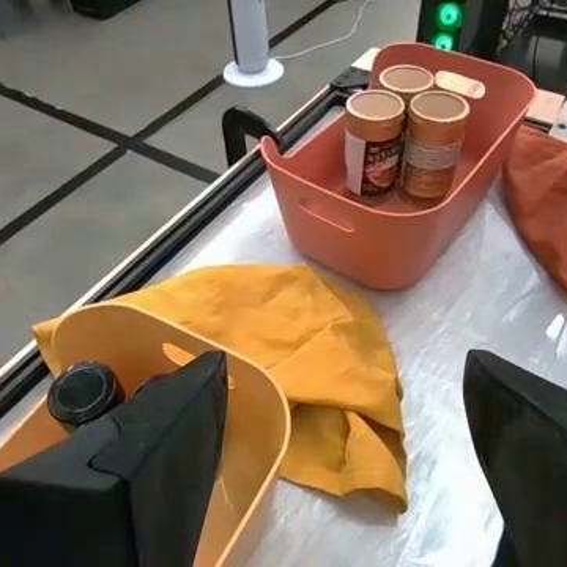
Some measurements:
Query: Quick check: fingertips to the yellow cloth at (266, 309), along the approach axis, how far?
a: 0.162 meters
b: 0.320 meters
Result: b
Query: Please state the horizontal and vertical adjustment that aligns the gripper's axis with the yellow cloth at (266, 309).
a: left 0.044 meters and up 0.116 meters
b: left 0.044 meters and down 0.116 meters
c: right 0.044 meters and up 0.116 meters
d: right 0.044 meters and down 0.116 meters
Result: b
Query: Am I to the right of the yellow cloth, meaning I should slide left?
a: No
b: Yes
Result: b
